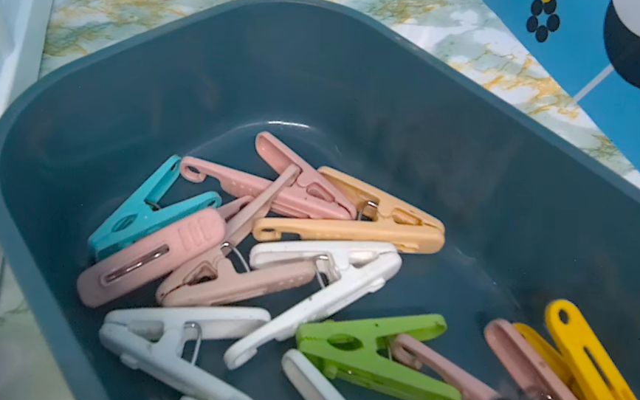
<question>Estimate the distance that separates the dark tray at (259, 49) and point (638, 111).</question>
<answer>27.8 cm.</answer>
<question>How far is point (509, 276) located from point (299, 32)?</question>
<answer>13.2 cm.</answer>
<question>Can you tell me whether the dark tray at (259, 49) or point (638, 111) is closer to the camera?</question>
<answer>The dark tray at (259, 49).</answer>
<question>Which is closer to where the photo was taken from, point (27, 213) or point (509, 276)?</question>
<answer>Point (27, 213).</answer>
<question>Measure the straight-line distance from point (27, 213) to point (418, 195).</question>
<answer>16.6 cm.</answer>
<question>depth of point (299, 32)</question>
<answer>23.2 cm.</answer>
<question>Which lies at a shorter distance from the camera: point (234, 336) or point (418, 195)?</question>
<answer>Point (234, 336).</answer>
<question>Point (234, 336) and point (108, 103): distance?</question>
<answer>9.8 cm.</answer>
